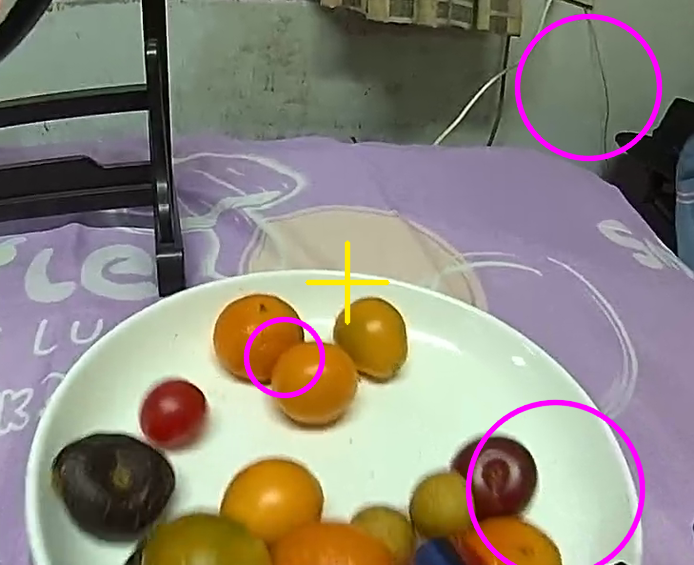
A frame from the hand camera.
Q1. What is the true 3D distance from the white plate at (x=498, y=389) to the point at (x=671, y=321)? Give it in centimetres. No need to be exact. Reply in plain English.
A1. 19 centimeters or so.

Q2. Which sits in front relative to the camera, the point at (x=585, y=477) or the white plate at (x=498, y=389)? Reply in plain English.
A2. Going with the point at (x=585, y=477).

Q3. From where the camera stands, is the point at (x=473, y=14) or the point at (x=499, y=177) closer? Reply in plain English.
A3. The point at (x=499, y=177) is nearer the lens.

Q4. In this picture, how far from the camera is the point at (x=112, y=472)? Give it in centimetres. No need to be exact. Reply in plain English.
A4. Approximately 19 centimeters.

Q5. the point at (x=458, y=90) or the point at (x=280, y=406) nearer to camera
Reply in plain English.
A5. The point at (x=280, y=406), I think.

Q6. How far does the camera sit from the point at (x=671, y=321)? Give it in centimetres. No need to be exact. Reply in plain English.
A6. I'd estimate 38 centimeters.

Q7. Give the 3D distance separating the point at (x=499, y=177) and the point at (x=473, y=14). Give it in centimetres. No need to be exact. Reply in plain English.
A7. Approximately 49 centimeters.

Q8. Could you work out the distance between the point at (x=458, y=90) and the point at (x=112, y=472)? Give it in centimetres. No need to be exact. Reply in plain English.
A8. Approximately 105 centimeters.

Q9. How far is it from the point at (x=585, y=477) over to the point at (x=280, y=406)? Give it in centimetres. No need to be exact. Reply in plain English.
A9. About 15 centimeters.

